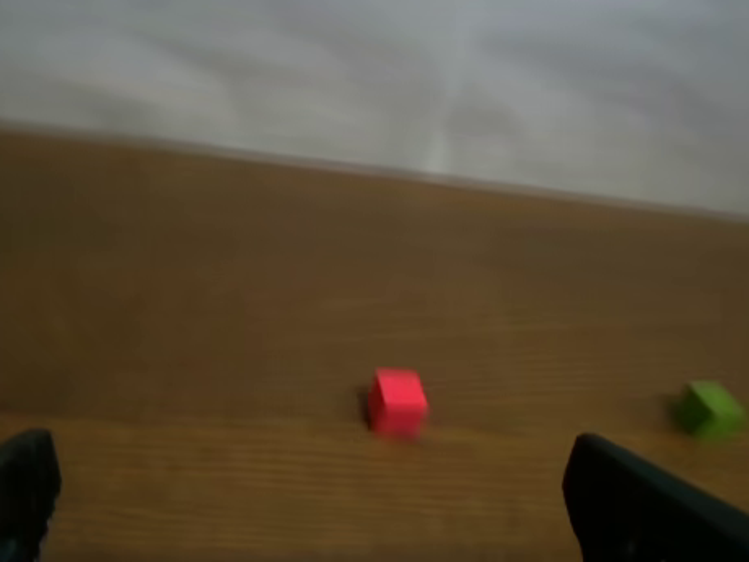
After turning the printed photo 180 degrees, which side of the green cube located at (x=709, y=409) is the red cube located at (x=398, y=393) on, left or right?
Answer: Right
With the least rotation, the arm should get the green cube located at (x=709, y=409) off the edge of the image. Should the camera yaw right or left?
Answer: Left
